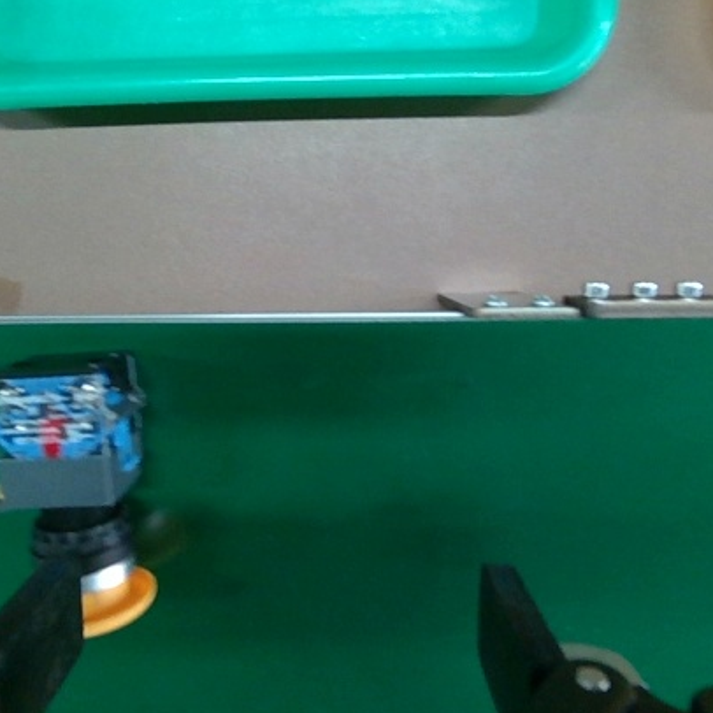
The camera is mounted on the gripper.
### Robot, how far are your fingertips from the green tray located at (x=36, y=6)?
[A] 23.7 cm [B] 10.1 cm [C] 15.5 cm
A

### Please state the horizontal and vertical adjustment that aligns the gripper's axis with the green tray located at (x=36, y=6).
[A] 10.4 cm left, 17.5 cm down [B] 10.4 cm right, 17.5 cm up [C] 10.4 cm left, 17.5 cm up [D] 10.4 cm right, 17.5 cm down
C

